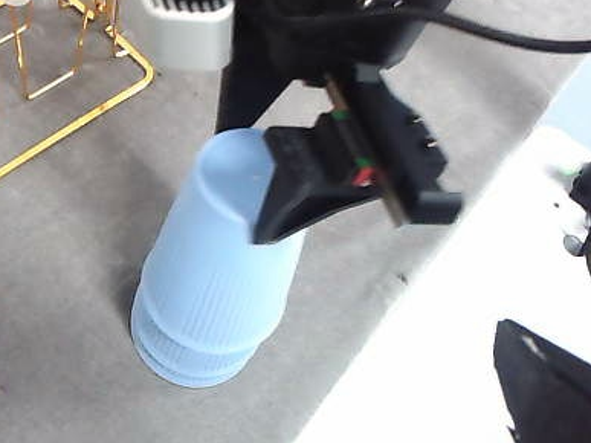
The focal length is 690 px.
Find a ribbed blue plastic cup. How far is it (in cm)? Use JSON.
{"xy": [209, 301], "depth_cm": 34.2}
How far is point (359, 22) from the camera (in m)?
0.24
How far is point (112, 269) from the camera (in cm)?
46.0
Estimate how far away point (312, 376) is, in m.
0.45
